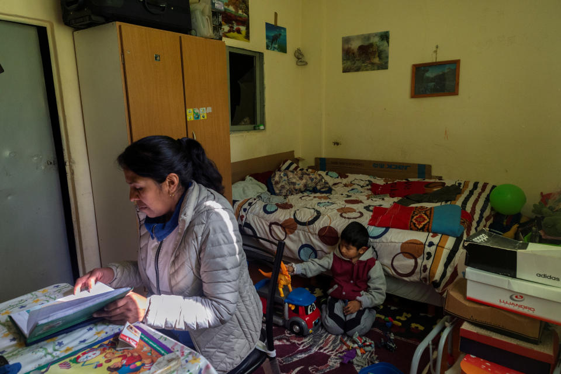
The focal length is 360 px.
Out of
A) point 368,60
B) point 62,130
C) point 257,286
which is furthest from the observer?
point 368,60

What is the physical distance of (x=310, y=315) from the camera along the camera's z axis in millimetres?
2285

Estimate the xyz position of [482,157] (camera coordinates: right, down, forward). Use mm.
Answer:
(2171, -320, 3816)

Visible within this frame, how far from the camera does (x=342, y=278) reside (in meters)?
2.43

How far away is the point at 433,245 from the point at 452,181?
1.56 m

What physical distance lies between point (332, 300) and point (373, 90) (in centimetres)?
282

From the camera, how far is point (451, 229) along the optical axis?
2.31 m

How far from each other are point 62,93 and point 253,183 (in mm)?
1779

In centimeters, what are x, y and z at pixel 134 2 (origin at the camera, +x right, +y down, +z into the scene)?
(-85, -108, 207)

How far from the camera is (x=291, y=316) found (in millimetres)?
2311

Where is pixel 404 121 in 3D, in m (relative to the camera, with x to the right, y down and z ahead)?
(1.45, -0.77, 4.17)

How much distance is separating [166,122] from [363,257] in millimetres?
1589

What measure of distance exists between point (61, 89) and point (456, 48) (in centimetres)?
370

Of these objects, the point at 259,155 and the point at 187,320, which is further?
the point at 259,155

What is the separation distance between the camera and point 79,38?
224 centimetres

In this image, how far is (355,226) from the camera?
2.40 m

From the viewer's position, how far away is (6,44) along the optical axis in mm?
2064

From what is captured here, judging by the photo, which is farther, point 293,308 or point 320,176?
point 320,176

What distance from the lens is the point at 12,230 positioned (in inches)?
86.2

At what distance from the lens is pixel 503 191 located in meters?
3.11

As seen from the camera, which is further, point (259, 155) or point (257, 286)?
point (259, 155)

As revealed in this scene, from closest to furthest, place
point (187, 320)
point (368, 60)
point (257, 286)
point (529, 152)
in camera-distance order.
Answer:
point (187, 320) → point (257, 286) → point (529, 152) → point (368, 60)

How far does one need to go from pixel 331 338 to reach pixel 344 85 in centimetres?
317
